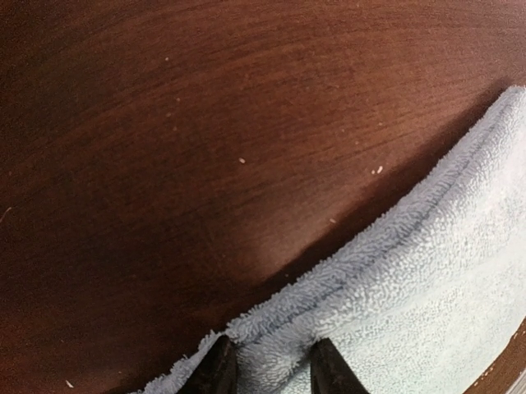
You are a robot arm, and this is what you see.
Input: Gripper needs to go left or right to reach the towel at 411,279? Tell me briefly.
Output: Looks like right.
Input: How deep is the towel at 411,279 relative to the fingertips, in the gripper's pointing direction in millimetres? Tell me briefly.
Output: Around 17mm to go.
